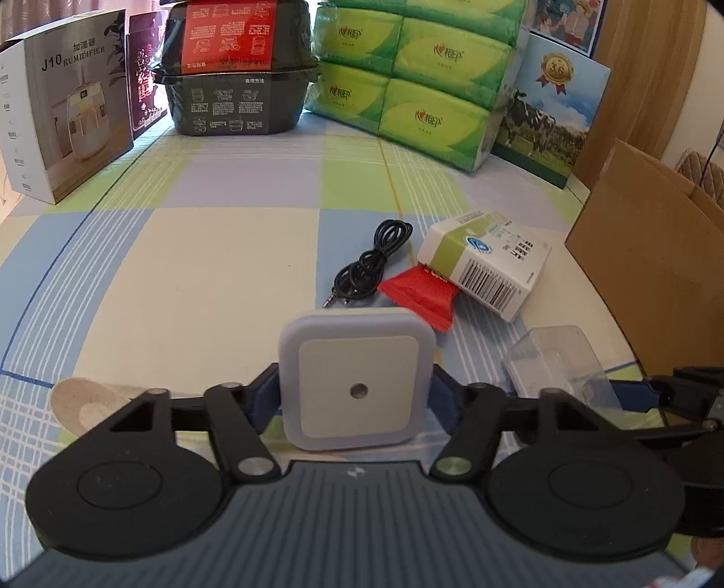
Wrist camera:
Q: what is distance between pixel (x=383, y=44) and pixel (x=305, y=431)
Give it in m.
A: 0.403
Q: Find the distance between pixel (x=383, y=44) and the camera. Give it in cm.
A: 32.4
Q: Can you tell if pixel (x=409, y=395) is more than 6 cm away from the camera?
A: Yes.
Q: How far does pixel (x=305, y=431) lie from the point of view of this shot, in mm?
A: 128
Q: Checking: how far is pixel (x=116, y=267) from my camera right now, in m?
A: 0.196
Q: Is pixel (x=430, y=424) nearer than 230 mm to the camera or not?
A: Yes.
